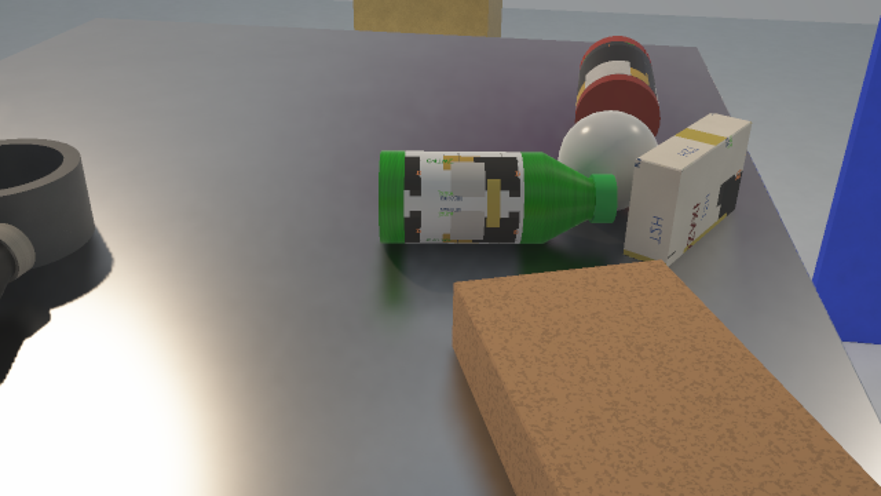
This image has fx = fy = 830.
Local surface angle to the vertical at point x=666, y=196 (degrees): 0
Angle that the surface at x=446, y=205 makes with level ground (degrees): 75
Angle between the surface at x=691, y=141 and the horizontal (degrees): 0
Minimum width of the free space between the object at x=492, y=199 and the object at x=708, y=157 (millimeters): 8
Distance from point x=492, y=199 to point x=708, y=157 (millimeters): 131
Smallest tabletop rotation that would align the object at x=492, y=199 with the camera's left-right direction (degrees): 1
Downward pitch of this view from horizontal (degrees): 28
